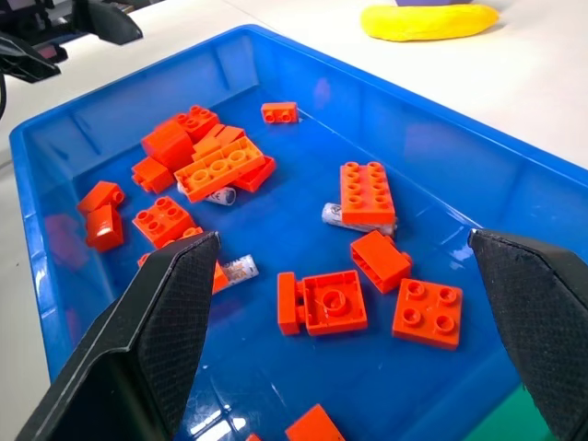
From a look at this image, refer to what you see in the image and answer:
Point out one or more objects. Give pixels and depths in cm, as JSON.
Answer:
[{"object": "battery", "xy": [332, 214], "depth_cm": 23.2}]

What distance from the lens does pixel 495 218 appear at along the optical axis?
0.204 metres

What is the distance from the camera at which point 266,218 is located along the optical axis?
24.9 centimetres

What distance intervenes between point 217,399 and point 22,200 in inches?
7.03

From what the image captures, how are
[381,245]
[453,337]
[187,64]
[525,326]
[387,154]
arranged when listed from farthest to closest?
[187,64] > [387,154] > [381,245] > [453,337] > [525,326]

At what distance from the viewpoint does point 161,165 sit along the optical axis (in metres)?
0.294

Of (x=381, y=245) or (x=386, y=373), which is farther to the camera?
(x=381, y=245)

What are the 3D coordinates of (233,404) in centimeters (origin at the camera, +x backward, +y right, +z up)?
(-17.3, -2.9, -8.8)

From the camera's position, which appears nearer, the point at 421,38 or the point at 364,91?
the point at 364,91

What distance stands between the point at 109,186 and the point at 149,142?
0.156 ft

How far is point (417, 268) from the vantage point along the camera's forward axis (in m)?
0.202

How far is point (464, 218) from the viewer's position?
22.0 cm

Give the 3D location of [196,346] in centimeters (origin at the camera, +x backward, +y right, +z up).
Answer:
(-8.0, -2.1, -2.8)

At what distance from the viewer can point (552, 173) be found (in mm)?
167

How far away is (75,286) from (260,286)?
0.329 feet

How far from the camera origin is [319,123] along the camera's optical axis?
0.309 metres

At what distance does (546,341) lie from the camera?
0.071m

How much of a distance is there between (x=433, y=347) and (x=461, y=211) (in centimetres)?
9.0
